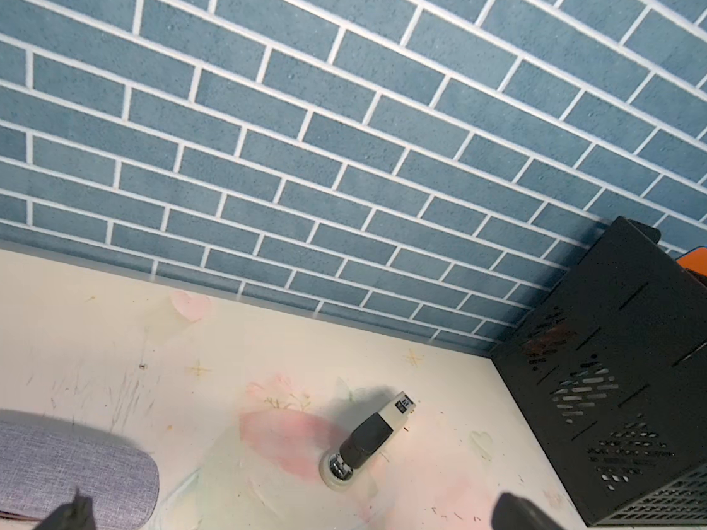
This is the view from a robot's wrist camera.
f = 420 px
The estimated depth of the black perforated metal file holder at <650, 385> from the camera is 53.4 centimetres.
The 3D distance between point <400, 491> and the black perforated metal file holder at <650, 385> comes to 30.6 centimetres.
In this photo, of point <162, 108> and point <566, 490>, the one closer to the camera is point <162, 108>.
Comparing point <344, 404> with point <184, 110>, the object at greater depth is point <344, 404>.
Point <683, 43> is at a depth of 50.5 centimetres.
